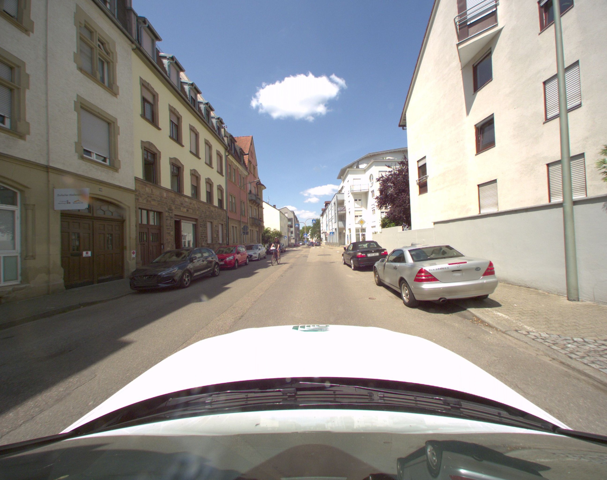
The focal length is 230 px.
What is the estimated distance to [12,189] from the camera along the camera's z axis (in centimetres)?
684

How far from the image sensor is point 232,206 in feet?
82.8

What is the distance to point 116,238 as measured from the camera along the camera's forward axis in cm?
1032

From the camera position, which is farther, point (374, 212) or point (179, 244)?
point (374, 212)

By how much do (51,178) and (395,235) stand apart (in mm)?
15602

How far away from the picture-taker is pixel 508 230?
19.9 ft

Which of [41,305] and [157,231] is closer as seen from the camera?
[41,305]

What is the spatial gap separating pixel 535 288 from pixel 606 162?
2840 mm

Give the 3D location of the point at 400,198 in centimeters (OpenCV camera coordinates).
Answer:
(711, -308, 1749)

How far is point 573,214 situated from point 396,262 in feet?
11.4

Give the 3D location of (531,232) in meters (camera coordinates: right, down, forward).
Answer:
(5.37, -0.15, 5.45)

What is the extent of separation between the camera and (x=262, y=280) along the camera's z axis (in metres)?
8.82

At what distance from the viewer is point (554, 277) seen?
498 centimetres

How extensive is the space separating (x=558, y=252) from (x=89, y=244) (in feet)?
48.3

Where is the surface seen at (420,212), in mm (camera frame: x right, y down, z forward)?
(7262, -1682, 14677)

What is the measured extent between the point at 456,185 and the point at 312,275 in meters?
8.57

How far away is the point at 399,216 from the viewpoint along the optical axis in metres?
17.4

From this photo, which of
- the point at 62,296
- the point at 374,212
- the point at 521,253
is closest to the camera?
the point at 521,253

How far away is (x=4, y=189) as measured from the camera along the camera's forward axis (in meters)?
7.61

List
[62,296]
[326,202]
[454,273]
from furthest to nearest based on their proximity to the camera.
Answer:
[326,202] → [62,296] → [454,273]

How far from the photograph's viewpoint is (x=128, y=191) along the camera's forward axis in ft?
35.1

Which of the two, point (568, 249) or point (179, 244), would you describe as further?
point (179, 244)

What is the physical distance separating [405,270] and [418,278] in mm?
481
